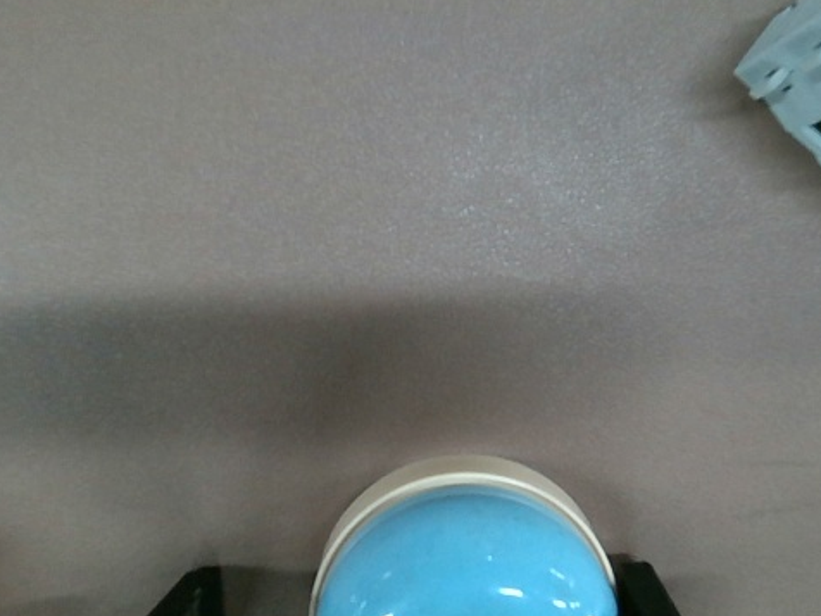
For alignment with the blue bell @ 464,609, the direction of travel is right.
